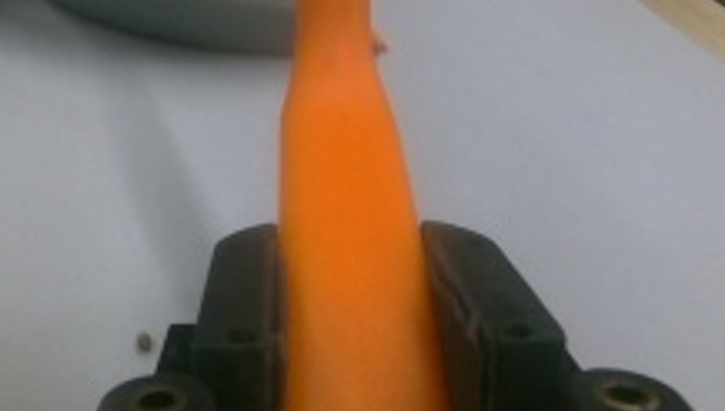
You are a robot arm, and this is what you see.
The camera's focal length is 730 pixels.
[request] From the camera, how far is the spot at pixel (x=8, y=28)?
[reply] It's 10.4 inches away.
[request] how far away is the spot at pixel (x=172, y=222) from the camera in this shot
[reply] I'd estimate 8.1 inches.
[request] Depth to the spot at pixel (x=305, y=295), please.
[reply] 3.5 inches, roughly.
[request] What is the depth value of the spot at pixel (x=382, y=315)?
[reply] Roughly 3.5 inches.
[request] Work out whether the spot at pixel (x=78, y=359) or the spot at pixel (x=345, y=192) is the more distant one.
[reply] The spot at pixel (x=78, y=359) is further away.
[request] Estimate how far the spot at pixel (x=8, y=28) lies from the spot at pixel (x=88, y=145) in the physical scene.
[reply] About 3.0 inches, straight-line.
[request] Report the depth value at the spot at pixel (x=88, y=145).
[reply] Looks like 8.9 inches.
